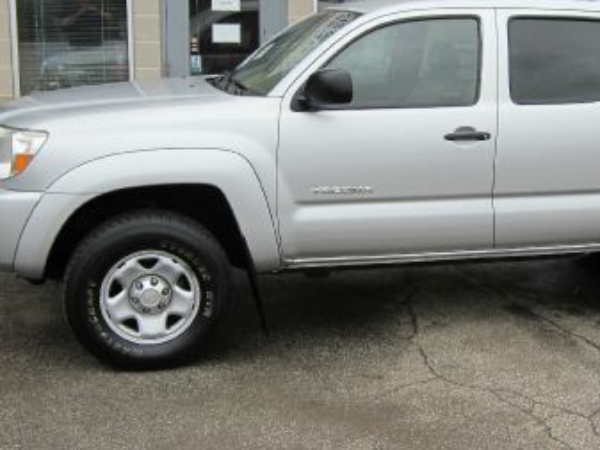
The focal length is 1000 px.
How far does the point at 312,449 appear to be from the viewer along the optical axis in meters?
4.26

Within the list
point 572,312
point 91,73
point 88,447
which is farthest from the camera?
point 91,73

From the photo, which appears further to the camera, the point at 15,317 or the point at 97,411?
the point at 15,317

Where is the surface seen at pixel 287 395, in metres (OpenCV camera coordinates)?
(-0.06, 0.82, 4.85)

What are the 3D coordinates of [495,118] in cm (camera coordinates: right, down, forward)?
(105, -57, 528)

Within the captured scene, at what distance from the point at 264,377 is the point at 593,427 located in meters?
1.65

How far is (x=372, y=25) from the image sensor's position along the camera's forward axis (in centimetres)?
527

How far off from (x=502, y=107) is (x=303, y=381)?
5.90 ft

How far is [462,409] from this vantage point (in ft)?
15.2

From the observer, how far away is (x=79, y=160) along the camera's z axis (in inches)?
194

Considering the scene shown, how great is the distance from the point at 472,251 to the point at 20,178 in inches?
93.1

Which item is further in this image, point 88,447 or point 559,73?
point 559,73

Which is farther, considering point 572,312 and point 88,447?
point 572,312

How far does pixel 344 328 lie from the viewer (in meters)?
5.84

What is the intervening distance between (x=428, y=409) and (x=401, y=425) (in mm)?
222

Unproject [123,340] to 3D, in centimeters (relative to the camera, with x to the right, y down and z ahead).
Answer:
(-87, 58, 511)

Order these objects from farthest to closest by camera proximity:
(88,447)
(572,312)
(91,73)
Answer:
(91,73) > (572,312) > (88,447)

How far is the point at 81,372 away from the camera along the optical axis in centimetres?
520

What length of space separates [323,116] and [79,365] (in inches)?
70.8

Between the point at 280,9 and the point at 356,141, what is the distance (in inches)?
203

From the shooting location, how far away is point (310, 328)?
5846 millimetres

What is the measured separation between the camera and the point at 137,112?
16.6 feet

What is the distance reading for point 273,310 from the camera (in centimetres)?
622
